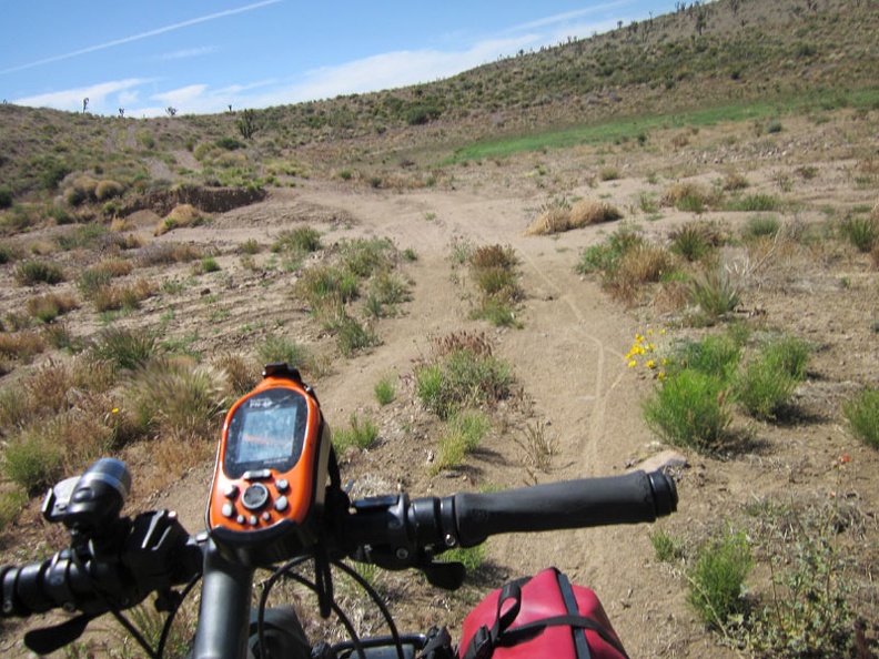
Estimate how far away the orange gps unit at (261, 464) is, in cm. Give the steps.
Opposite edges: (290, 366), (254, 565)
Physical size ≈ 31.0 cm
Size in the image = √((290 − 254)² + (565 − 366)²) = 202 px
Focal length ≈ 620 px
Depth = focal length × physical size / size in the image = 620 × 31.0 / 202 = 95.1 cm
